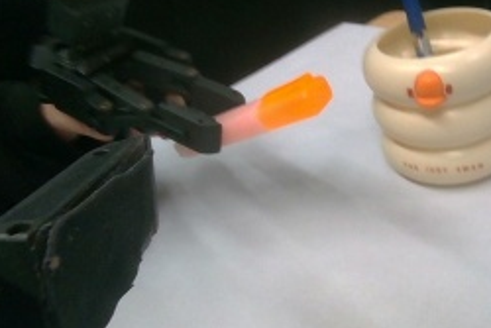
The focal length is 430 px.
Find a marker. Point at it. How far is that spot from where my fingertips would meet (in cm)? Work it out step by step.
Where the fingertips would meet: at (343, 155), depth ≈ 11.2 cm
Marker: at (293, 103), depth ≈ 21.8 cm
Forward = object depth − fingertip depth = 21.8 − 11.2 = 10.6 cm
Right of the fingertips ≈ -1.7 cm
Down from the fingertips ≈ -2.1 cm
Total distance = √(forward² + right² + down²) = √(10.6² + (-1.7)² + (-2.1)²) = 10.9 cm
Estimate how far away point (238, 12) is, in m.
1.258
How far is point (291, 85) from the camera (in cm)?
22.4
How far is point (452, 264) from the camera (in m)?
0.249
